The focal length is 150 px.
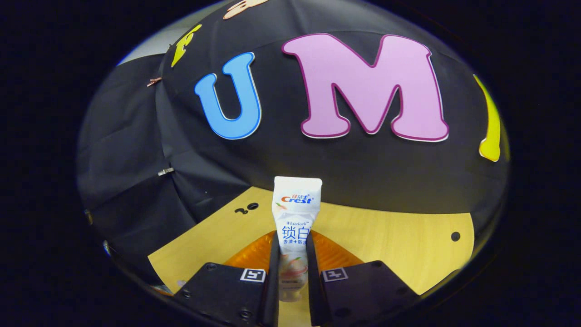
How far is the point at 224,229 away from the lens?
468 mm

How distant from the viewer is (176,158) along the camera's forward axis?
68.1cm

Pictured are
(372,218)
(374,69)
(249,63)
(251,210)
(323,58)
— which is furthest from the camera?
(251,210)

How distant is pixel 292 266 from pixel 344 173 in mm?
359

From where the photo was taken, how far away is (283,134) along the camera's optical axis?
410mm

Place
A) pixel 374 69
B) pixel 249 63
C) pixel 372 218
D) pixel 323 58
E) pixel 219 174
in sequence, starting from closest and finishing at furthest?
1. pixel 374 69
2. pixel 323 58
3. pixel 249 63
4. pixel 372 218
5. pixel 219 174

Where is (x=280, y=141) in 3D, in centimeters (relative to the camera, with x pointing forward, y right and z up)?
(43.4, -3.3, 8.9)

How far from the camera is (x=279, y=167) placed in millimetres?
526

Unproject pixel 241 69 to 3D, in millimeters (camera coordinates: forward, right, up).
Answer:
(311, -144, 321)

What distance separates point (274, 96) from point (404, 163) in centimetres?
39.3

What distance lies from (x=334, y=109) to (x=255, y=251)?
1.067ft

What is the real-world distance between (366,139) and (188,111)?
0.724 metres

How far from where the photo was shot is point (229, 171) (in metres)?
0.706

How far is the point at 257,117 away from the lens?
0.399 meters

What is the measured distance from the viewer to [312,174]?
18.78 inches

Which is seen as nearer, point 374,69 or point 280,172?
point 374,69

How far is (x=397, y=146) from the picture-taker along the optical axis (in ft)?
0.913

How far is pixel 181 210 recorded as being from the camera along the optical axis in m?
0.729

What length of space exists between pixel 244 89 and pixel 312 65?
20.9 centimetres

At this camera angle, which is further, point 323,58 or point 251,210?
point 251,210

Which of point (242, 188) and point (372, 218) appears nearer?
point (372, 218)

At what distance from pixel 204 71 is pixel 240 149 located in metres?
0.394

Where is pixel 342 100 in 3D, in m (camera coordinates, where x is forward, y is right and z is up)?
(0.275, 0.113, 0.166)
